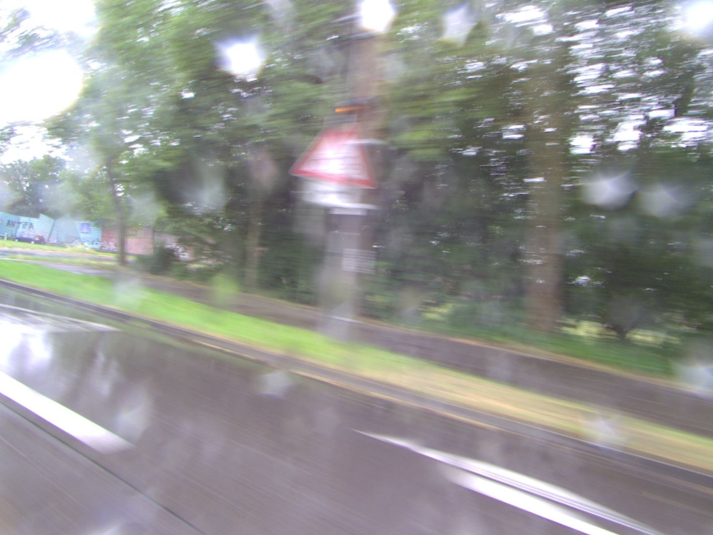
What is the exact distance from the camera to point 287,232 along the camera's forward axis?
58.1ft

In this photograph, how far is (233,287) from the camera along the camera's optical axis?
1963 centimetres

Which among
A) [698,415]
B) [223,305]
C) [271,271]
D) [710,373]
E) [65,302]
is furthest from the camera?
[271,271]

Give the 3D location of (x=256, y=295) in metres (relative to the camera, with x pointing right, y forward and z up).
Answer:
(-4.08, 18.30, -1.11)

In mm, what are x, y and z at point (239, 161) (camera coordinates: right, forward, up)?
(-6631, 25600, 5797)

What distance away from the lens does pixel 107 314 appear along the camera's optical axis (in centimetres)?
1018

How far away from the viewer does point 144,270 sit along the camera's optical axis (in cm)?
2491

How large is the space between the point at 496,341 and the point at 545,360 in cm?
134

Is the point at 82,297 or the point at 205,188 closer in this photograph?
the point at 82,297

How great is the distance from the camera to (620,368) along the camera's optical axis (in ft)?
30.6

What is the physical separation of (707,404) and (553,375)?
2575mm

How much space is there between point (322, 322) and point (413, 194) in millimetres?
10087

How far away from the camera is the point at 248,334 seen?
328 inches

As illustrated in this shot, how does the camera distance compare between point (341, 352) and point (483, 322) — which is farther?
point (483, 322)

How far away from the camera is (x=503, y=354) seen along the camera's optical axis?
34.1 feet

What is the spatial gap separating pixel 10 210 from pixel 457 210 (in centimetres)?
8777

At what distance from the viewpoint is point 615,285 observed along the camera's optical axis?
13.3 m

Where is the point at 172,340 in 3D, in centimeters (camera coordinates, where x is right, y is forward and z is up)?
(-357, 870, -137)

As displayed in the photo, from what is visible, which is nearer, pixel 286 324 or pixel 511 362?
pixel 511 362

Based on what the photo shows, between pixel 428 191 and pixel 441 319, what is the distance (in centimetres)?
908

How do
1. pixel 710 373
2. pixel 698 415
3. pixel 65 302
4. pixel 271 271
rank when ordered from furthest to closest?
pixel 271 271 > pixel 65 302 > pixel 710 373 > pixel 698 415

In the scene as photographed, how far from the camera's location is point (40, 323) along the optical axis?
26.7ft

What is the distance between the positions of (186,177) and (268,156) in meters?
13.9
